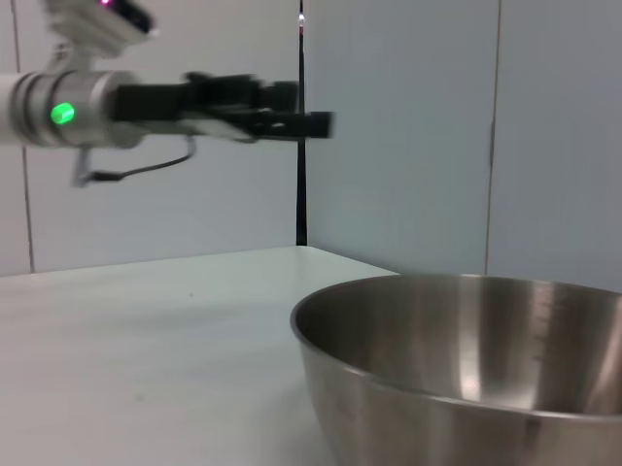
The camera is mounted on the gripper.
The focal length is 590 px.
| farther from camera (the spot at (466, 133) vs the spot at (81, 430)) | The spot at (466, 133) |
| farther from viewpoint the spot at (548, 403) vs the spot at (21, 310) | The spot at (21, 310) |
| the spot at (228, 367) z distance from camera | 18.7in |
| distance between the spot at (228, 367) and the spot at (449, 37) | 17.8in |
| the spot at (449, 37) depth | 26.9in |
